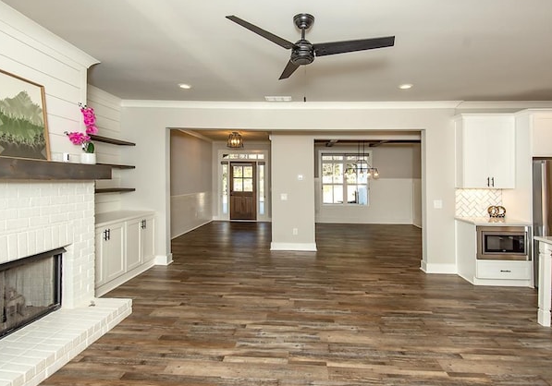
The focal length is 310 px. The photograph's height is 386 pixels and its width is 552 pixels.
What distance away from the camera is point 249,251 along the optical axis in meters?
6.26

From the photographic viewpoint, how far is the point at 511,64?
3.33m

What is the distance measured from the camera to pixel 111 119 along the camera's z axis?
192 inches

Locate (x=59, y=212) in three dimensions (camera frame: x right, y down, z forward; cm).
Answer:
(-201, 19, 286)

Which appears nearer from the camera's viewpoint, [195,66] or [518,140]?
[195,66]

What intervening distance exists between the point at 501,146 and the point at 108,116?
19.6 feet

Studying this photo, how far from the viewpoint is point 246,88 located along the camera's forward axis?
13.8 feet

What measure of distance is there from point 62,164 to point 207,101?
8.68ft

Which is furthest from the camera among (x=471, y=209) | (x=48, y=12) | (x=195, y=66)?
(x=471, y=209)

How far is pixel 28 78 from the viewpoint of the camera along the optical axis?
2.63m

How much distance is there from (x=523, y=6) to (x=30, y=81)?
3946 mm

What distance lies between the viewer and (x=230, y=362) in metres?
2.37

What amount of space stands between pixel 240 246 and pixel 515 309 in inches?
191

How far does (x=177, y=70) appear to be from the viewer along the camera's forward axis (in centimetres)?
359

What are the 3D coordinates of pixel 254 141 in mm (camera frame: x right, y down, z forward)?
(-747, -1793, 10768)

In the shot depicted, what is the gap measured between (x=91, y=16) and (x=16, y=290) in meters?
2.33

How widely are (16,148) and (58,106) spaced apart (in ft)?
2.28

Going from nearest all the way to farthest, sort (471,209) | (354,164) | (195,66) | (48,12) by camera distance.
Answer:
(48,12), (195,66), (471,209), (354,164)

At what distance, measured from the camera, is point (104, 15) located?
8.02ft

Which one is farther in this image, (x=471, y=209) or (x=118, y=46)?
(x=471, y=209)

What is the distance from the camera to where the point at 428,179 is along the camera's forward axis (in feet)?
16.1

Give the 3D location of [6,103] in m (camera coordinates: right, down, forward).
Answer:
(-2.09, -0.69, 2.40)
